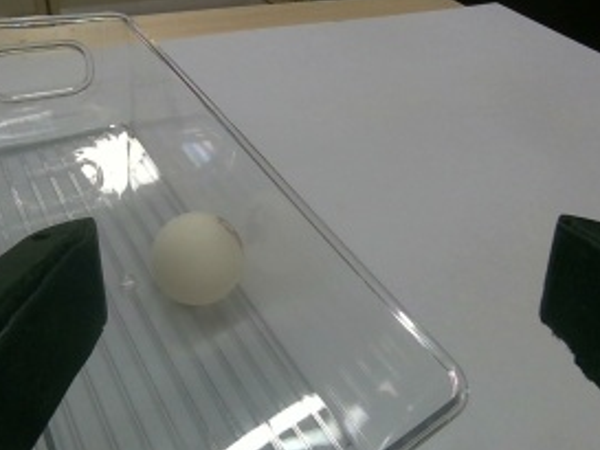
1. To keep a napkin apart from the white table tennis ball, which side of the photo, right or left, should it be placed on?
right
2. Hit the white table tennis ball from its left side, as seen in the image: would it move toward the picture's middle?
yes
